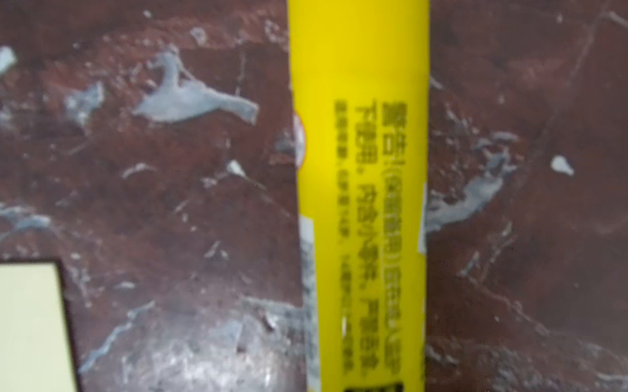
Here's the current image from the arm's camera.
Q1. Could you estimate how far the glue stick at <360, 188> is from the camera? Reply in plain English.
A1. The estimated depth of the glue stick at <360, 188> from the camera is 6.8 centimeters.

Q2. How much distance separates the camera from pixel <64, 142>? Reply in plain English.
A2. The distance between the lens and pixel <64, 142> is 10.4 centimeters.

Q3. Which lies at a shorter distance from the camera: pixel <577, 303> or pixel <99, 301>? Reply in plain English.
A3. Of pixel <577, 303> and pixel <99, 301>, the lower depth value goes to pixel <577, 303>.

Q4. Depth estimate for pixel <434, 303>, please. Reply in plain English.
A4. The camera is separated from pixel <434, 303> by 9.3 centimeters.

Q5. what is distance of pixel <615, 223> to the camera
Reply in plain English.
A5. Pixel <615, 223> appears at a camera distance of 8.3 centimeters.

